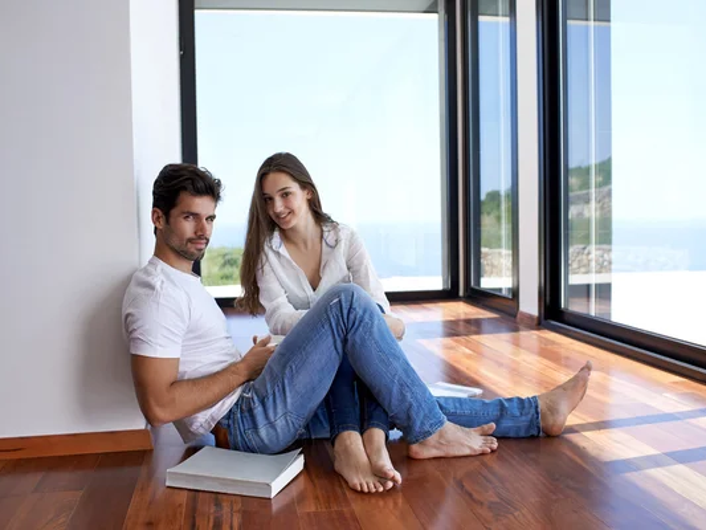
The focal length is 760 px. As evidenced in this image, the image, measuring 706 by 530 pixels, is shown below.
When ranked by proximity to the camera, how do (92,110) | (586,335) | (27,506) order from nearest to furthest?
(27,506), (92,110), (586,335)

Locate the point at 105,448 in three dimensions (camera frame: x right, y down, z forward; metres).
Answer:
(-0.69, 0.51, 2.13)

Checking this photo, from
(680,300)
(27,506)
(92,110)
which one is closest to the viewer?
(27,506)

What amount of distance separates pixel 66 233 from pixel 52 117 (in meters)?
0.32

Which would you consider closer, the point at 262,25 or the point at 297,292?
the point at 297,292

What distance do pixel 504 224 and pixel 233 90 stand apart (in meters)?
2.25

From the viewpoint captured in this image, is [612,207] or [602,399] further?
[612,207]

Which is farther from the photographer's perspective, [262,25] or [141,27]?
[262,25]

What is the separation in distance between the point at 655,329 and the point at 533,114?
1.53m

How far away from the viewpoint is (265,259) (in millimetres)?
2448

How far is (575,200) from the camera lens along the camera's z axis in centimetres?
397

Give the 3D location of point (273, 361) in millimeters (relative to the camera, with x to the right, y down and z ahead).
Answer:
(-197, 238, 1882)

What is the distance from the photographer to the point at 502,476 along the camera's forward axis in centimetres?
182

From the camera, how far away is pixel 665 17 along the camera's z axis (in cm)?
315

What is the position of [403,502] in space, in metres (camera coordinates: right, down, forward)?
(0.11, 0.52, 1.67)

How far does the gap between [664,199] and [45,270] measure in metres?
2.47

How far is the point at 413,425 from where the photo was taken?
74.0 inches

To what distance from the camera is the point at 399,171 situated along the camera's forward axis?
19.3ft

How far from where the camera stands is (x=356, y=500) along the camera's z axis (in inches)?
66.7

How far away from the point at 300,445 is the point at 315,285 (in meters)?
0.58

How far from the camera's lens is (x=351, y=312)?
6.02 ft

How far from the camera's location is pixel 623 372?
9.82 feet

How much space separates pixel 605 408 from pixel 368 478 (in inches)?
41.1
